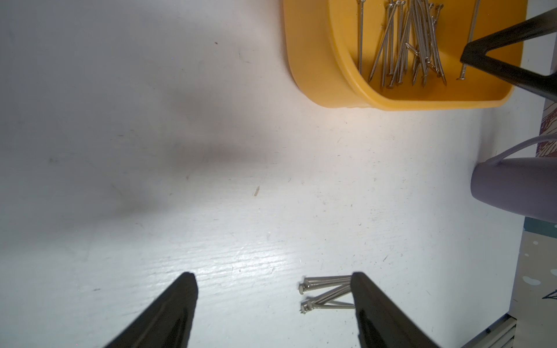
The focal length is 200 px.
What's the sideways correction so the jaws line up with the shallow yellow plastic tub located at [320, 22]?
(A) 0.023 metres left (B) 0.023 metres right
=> (B)
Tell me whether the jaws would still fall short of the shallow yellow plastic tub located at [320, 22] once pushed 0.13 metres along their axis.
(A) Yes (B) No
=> (B)
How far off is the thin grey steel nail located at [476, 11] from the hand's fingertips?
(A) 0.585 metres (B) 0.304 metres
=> (B)
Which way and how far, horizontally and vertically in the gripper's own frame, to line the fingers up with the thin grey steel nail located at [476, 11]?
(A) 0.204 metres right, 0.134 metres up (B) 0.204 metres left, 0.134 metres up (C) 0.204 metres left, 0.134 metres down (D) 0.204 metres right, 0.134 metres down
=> (A)
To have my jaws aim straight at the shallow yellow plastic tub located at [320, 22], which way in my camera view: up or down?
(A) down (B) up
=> (B)
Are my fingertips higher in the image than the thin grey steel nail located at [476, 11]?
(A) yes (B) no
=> (B)
